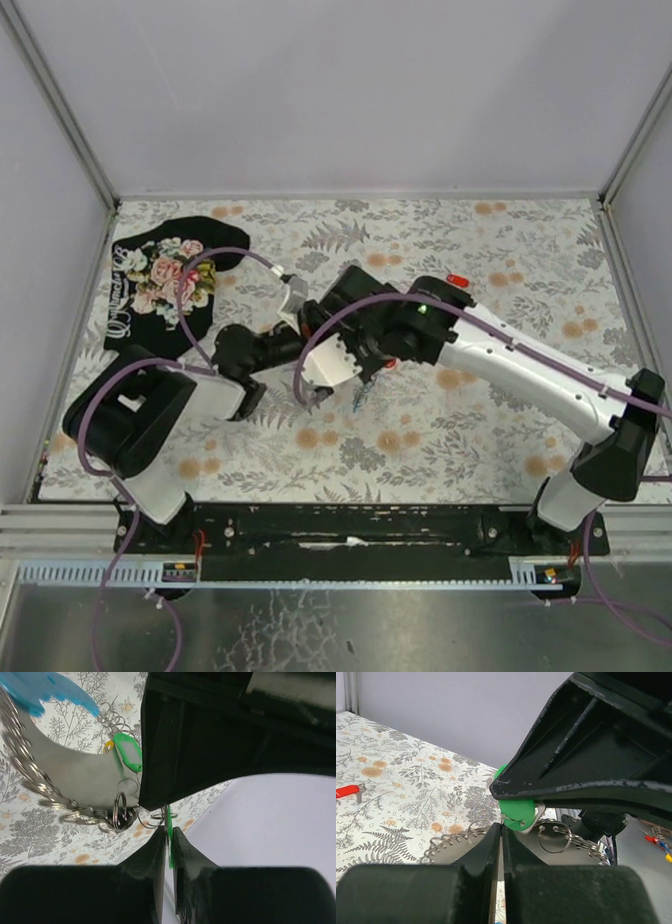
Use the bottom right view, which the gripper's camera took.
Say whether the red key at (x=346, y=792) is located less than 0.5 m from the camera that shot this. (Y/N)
Y
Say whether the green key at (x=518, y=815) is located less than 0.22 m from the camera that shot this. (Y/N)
Y
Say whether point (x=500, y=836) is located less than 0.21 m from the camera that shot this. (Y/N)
Y
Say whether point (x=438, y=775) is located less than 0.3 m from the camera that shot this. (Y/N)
N
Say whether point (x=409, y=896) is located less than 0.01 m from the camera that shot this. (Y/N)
N
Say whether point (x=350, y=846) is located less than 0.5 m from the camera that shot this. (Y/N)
Y
